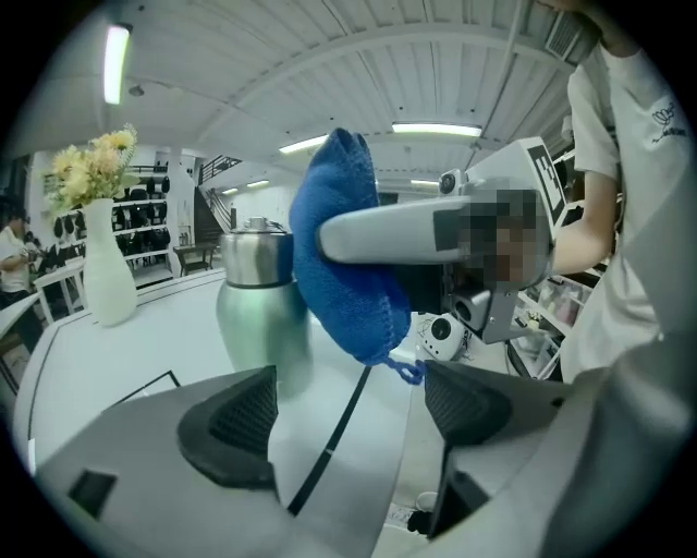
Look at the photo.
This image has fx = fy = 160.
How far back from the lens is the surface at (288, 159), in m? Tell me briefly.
Along the camera's viewing axis, the surface at (288, 159) is 3.490 meters out.

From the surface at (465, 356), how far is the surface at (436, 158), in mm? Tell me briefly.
Between the surface at (465, 356) and the surface at (436, 158), the distance is 3804 millimeters.

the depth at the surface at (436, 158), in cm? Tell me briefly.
The depth of the surface at (436, 158) is 281.8 centimeters.

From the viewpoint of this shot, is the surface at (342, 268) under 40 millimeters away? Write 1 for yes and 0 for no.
0

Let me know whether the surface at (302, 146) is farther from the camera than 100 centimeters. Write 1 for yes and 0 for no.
1

